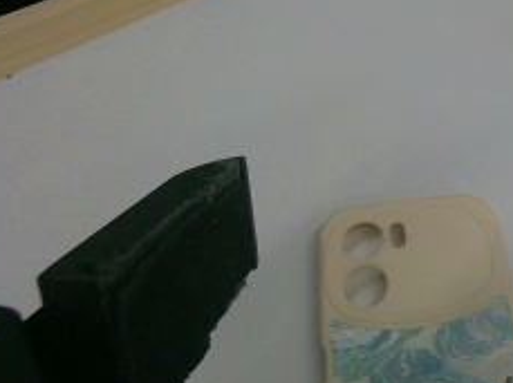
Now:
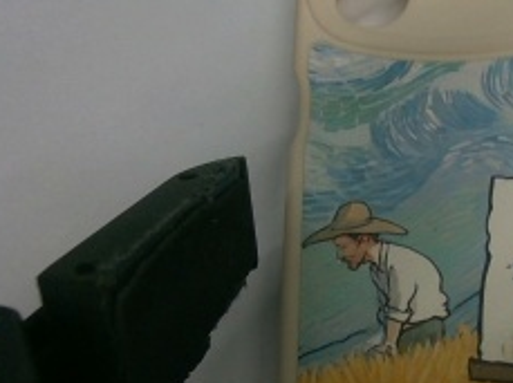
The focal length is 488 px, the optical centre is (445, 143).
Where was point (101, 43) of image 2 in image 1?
hidden
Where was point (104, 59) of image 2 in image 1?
hidden
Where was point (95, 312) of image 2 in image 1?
on the gripper
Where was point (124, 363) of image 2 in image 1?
on the gripper
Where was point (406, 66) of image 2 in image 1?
[388, 333]
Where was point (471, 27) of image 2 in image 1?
[426, 303]
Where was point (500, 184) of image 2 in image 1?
out of view
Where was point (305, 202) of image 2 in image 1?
out of view
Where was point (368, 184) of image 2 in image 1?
out of view
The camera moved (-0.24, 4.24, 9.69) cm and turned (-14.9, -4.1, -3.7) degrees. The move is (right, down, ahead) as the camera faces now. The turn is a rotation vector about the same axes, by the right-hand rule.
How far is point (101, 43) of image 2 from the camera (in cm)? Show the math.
Same point in image 1: hidden, so can't triangulate
Depth by eye ≈ 13.3 cm
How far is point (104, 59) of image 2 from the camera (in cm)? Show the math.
Same point in image 1: hidden, so can't triangulate
Depth by eye ≈ 13.1 cm
